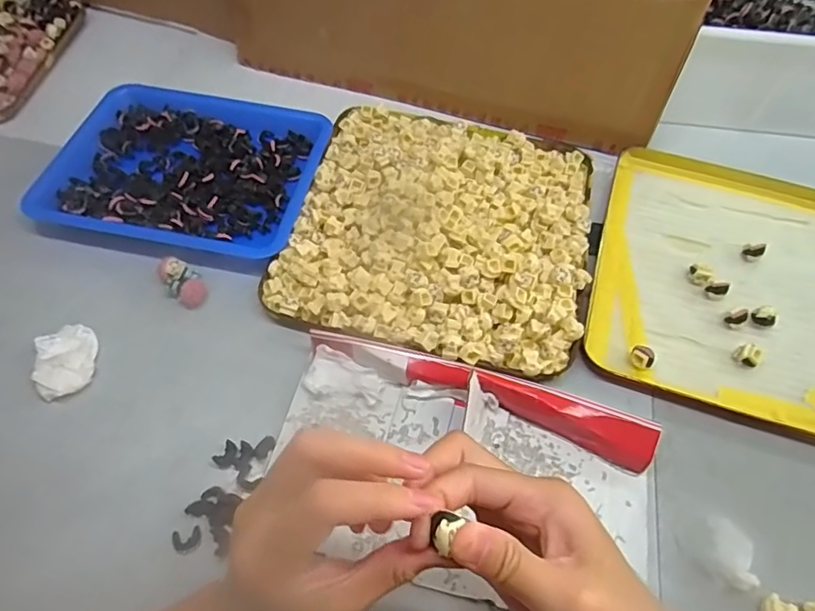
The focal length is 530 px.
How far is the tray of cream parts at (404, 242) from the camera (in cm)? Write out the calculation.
Opposite edges: (268, 264), (582, 334)
True span: about 26.5 cm
Span in pixels = sqrt((582 - 268)^2 + (334 - 264)^2) = 322 px
Distance = focal length * true span / span in pixels = 530 * 26.5 / 322 = 43.6 cm
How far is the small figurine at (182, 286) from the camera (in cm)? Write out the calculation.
Opposite edges: (159, 263), (204, 302)
True span: about 4.6 cm
Span in pixels = sqrt((204 - 159)^2 + (302 - 263)^2) = 60 px
Distance = focal length * true span / span in pixels = 530 * 4.6 / 60 = 40.6 cm
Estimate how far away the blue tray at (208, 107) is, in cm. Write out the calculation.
Opposite edges: (58, 152), (305, 197)
True span: about 22.1 cm
Span in pixels = sqrt((305 - 58)^2 + (197 - 152)^2) = 251 px
Distance = focal length * true span / span in pixels = 530 * 22.1 / 251 = 46.7 cm
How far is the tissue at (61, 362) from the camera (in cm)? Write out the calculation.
Opposite edges: (64, 325), (64, 396)
True span: about 4.9 cm
Span in pixels = 396 - 325 = 71 px
Distance = focal length * true span / span in pixels = 530 * 4.9 / 71 = 36.6 cm
